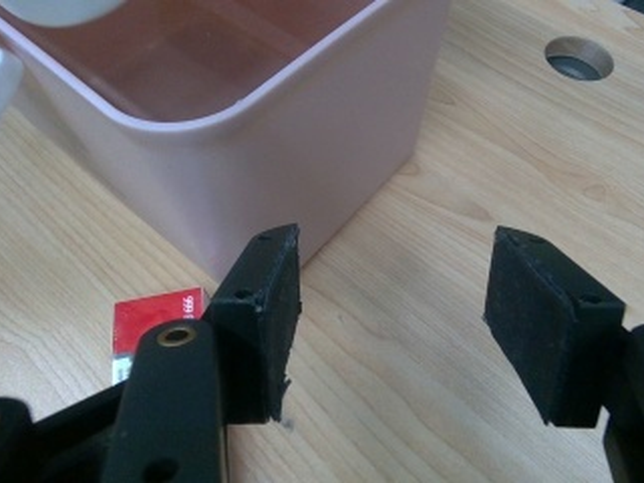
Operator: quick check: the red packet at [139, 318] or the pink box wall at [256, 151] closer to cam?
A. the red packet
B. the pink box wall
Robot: B.
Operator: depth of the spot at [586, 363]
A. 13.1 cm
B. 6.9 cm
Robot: B.
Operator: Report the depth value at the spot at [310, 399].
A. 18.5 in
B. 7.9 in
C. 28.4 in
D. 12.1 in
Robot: B.
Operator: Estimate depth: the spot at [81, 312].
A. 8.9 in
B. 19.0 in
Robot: A.
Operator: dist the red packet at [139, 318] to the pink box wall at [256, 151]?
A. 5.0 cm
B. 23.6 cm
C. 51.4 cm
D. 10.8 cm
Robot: D.
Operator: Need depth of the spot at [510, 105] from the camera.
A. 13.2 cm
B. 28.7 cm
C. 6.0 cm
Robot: B.
